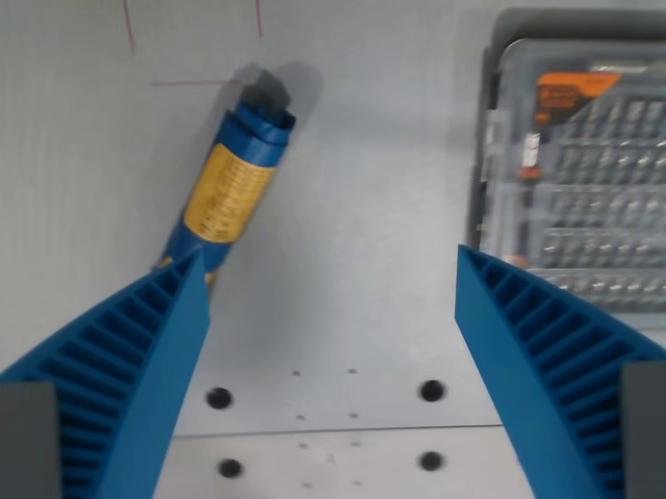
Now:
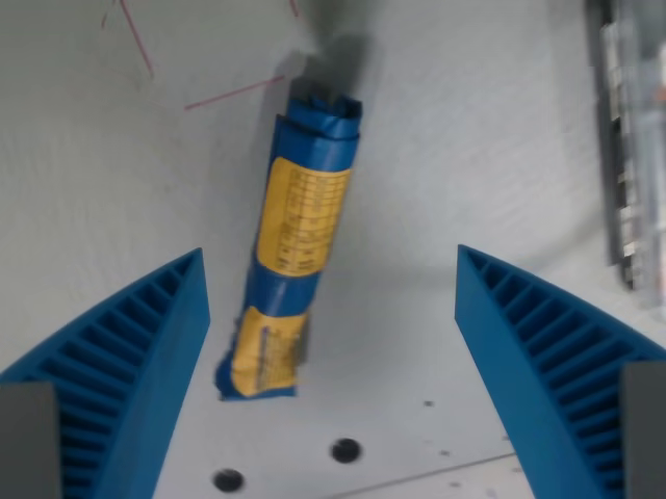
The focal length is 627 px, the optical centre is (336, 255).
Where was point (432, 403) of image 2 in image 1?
[299, 373]
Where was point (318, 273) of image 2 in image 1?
[231, 244]
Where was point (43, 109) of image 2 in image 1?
[32, 53]
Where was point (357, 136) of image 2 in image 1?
[285, 144]
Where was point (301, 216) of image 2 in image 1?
[226, 195]
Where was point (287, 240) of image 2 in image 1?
[211, 211]
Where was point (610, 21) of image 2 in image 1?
[494, 107]
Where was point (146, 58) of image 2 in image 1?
[130, 36]
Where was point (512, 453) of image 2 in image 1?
[355, 429]
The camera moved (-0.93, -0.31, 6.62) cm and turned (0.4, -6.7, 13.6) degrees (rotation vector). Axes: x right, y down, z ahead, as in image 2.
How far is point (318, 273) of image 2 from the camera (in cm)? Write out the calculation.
Same point in image 1: (231, 244)
Lens distortion: small
With the camera's turn undone = (231, 244) rotated by (-0.4, 6.7, -13.6) degrees = (305, 265)
Disparity in x = 305 - 318 = -13 px
Pixels from centre = 305 - 336 = -31 px
Depth = (focal length * move right - pixels from centre * move ahead) / disparity = (627 * (-0.93) - (-31) * 6.62) / (-13) = (-583.11 - (-205.22)) / (-13) = -377.89 / (-13) = 29.1 cm
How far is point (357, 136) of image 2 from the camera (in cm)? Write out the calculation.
Same point in image 1: (285, 144)
Lens distortion: small
With the camera's turn undone = (285, 144) rotated by (-0.4, 6.7, -13.6) degrees = (334, 155)
Disparity in x = 334 - 357 = -23 px
Pixels from centre = 334 - 336 = -2 px
Depth = (focal length * move right - pixels from centre * move ahead) / disparity = (627 * (-0.93) - (-2) * 6.62) / (-23) = (-583.11 - (-13.24)) / (-23) = -569.87 / (-23) = 24.8 cm
